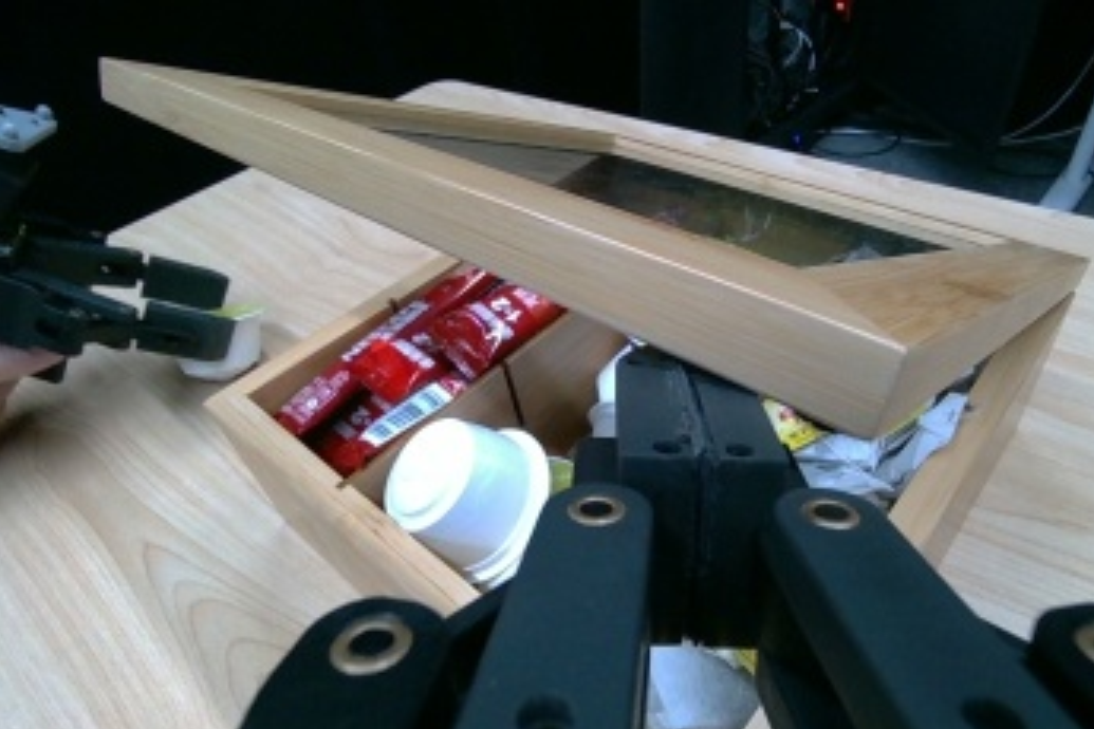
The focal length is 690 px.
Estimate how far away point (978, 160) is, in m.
1.739
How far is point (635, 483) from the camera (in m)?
0.080
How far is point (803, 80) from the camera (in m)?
1.745
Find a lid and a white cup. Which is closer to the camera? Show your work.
Lid: pixel (854, 337), depth: about 8.3 cm
White cup: pixel (467, 486), depth: about 19.8 cm
Depths: 8.3 < 19.8
Answer: lid
